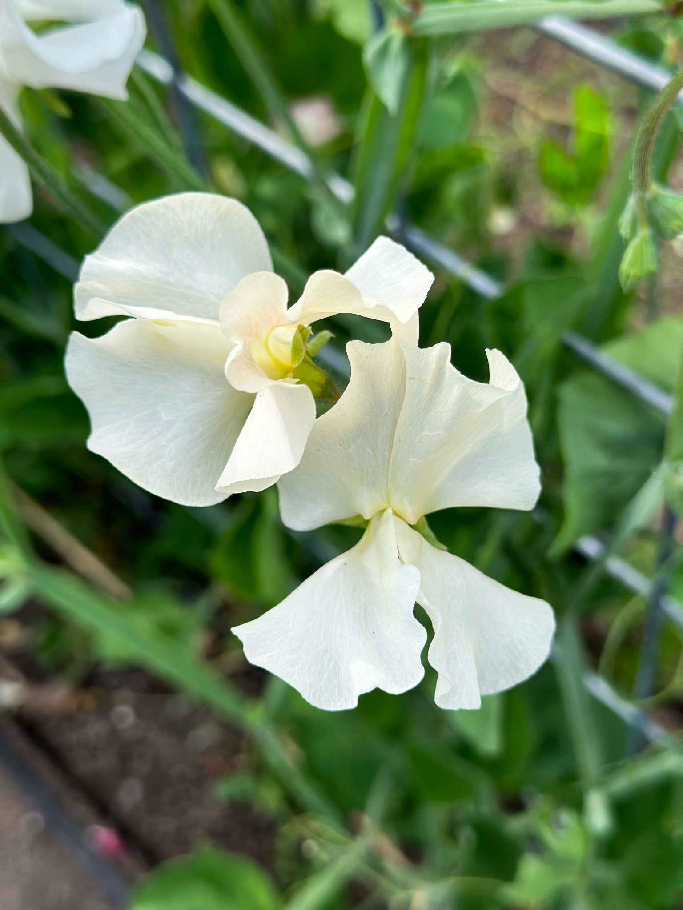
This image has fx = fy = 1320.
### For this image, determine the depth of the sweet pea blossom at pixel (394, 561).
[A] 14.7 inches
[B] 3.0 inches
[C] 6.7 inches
C

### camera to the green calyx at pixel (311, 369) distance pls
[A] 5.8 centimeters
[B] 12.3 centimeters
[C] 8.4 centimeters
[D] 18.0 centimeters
D

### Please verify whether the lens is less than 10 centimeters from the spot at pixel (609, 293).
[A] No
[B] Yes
A

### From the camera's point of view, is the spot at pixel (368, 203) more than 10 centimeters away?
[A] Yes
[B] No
A

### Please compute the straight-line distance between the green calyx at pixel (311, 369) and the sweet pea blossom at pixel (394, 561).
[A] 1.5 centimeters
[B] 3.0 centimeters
B

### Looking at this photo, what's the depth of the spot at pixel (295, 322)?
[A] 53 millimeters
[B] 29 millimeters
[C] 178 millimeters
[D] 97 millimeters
C

